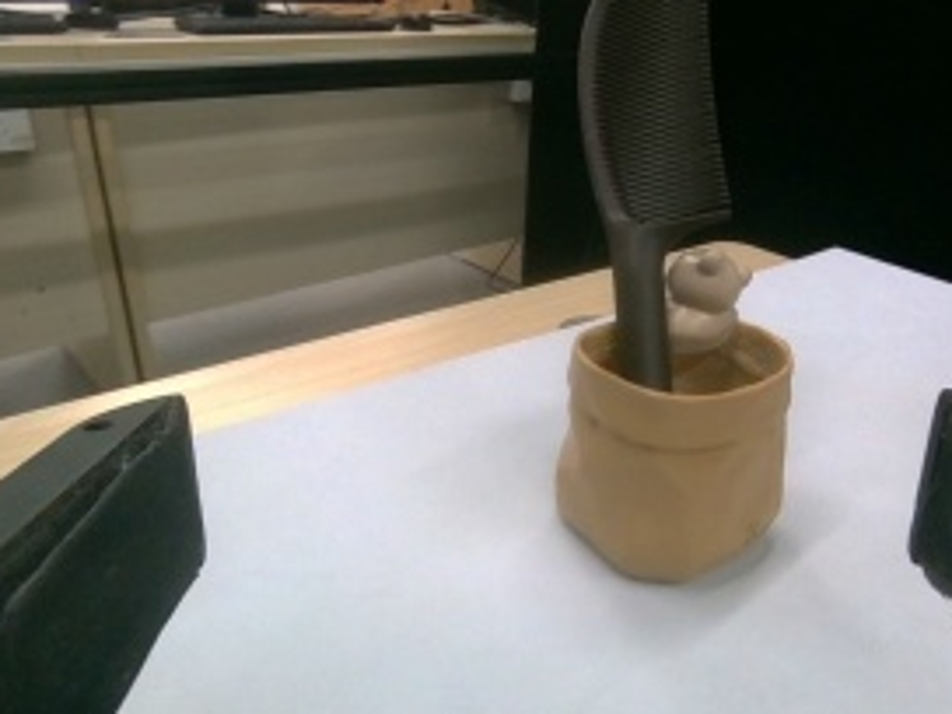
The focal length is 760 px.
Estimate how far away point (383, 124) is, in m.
1.54
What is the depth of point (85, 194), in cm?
124.3
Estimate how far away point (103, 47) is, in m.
1.07
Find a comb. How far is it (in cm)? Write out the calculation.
Location: (649, 127)
Opposite edges: (593, 177), (722, 164)
Size in the image = sqrt((722 - 593)^2 + (177 - 164)^2) = 130 px
Actual size: about 4.5 cm
Depth = focal length * actual size / size in the image = 760 * 4.5 / 130 = 26.3 cm
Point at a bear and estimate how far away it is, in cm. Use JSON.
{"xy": [698, 299], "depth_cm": 27.2}
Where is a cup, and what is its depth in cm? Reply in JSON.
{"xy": [673, 463], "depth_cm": 24.1}
